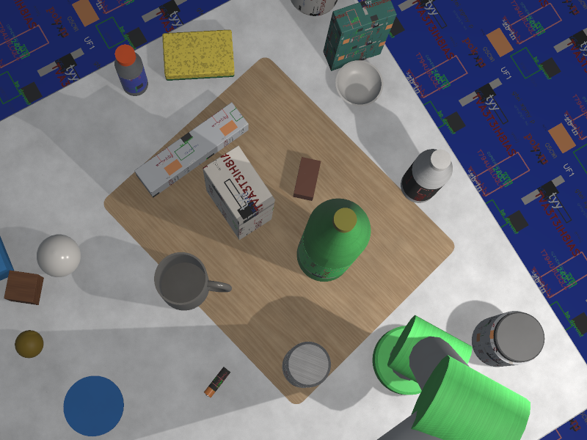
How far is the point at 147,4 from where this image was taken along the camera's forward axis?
249.6 cm

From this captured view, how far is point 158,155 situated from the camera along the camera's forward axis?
4.806ft

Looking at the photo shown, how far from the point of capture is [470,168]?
8.078 feet

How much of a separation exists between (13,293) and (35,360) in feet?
0.37

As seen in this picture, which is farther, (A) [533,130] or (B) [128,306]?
(A) [533,130]

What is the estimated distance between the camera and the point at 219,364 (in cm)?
144.8

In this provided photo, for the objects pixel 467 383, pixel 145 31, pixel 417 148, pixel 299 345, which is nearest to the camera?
pixel 467 383

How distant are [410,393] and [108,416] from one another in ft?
1.53

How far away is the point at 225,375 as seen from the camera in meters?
1.43

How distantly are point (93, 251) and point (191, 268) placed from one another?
158 mm

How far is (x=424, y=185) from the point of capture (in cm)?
139.9

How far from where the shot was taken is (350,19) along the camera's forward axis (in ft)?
4.55

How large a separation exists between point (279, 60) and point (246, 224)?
0.32 meters

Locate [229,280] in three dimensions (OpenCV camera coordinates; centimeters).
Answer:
(-10.3, 9.7, 147.3)

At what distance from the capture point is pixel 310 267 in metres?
1.39

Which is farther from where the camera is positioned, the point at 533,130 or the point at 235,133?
the point at 533,130

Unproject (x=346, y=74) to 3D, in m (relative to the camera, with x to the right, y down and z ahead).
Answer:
(0.089, -0.243, 1.540)
